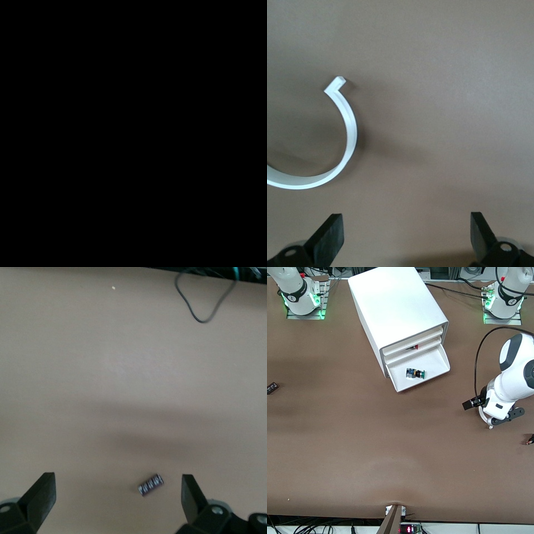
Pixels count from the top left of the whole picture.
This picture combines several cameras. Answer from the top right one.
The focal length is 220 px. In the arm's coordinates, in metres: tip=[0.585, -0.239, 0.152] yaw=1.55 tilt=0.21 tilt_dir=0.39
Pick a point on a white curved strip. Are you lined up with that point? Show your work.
White curved strip: at (329, 175)
Spot straight below the gripper: (405, 148)
Gap right in the picture ≈ -0.108 m
Gap up in the picture ≈ -0.030 m
Picture right, in the arm's axes = (cos(yaw), sin(yaw)) = (cos(1.55), sin(1.55)) = (0.021, 1.000)
Picture up, in the arm's axes = (-sin(yaw), cos(yaw)) = (-1.000, 0.021)
Move = gap right × picture right + gap up × picture up = -0.108 × (0.021, 1.000) + (-0.030) × (-1.000, 0.021) = (0.028, -0.109) m
Goal = tip + move = (0.585, -0.239) + (0.028, -0.109) = (0.613, -0.348) m
Length of the move = √(0.028² + (-0.109)²) = 0.113 m
Lined up (within 0.02 m)? 0.113 ≥ 0.02, so no
